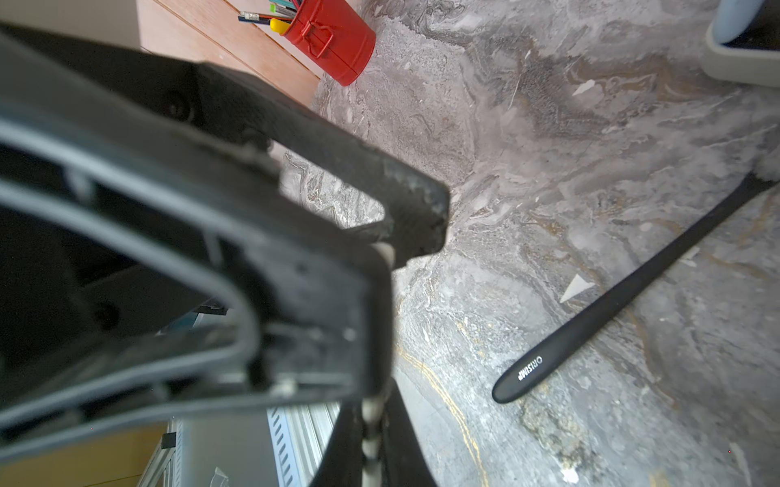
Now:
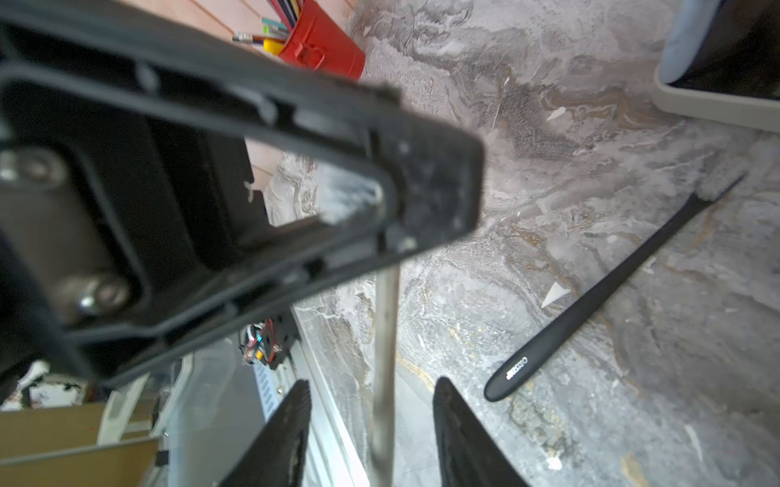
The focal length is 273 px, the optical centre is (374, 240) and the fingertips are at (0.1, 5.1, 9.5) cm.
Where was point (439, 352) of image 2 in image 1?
[445, 347]
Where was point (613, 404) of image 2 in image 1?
[641, 413]
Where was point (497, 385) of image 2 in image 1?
[506, 386]
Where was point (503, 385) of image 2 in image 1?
[513, 386]
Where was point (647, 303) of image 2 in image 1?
[687, 300]
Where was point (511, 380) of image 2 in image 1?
[523, 381]
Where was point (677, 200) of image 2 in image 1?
[729, 182]
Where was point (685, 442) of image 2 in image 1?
[730, 462]
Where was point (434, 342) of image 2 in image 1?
[439, 337]
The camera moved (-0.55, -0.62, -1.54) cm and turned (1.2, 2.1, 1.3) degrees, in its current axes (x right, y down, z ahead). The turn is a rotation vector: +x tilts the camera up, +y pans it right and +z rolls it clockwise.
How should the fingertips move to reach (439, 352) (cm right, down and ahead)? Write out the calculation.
Match in image 1: (445, 347)
Lens distortion: small
Without the rotation = (445, 347) rotated by (-1.2, -2.1, -1.3) degrees = (437, 351)
Parallax in x = 437 - 439 = -2 px, too small to triangulate
Depth by eye ≈ 23.4 cm
Right of the camera ≈ 5.6 cm
Down from the camera ≈ 9.0 cm
Offset = (right, down, depth) - fingertips = (5.6, 9.0, 23.4) - (0.1, 5.1, 9.5) = (5.5, 3.9, 13.9) cm
Between the fingers? no
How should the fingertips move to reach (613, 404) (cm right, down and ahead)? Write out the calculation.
Match in image 1: (641, 413)
Lens distortion: small
Without the rotation = (641, 413) rotated by (-1.2, -2.1, -1.3) degrees = (629, 409)
Parallax in x = 629 - 613 = 16 px
Pixels from centre = 629 - 374 = 255 px
Depth = (focal length · move right - pixels from centre · move ahead) / parallax = (273 · (-0.55) - 255 · (-1.54)) / 16 = (-150.15 - (-392.7)) / 16 = 242.55 / 16 = 15.2 cm
Right of the camera ≈ 13.4 cm
Down from the camera ≈ 8.5 cm
Offset = (right, down, depth) - fingertips = (13.4, 8.5, 15.2) - (0.1, 5.1, 9.5) = (13.3, 3.4, 5.7) cm
Between the fingers? no
